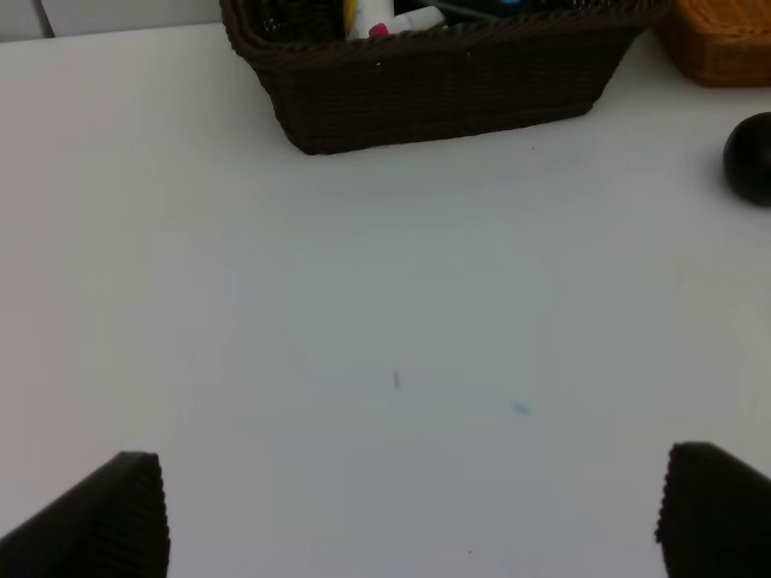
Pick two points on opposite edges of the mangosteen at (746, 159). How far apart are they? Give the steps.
True size ≈ 5.6 cm
Endpoints: (746, 118), (746, 200)
Size in the image = 200 - 118 = 82 px
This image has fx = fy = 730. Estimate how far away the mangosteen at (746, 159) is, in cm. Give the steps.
Distance = focal length * true size / size in the image = 730 * 5.6 / 82 = 49.9 cm
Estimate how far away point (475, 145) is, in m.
0.56
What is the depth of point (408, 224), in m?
0.50
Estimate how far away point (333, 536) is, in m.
0.37
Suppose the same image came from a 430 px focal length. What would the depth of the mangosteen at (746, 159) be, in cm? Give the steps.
Distance = focal length * true size / size in the image = 430 * 5.6 / 82 = 29.4 cm
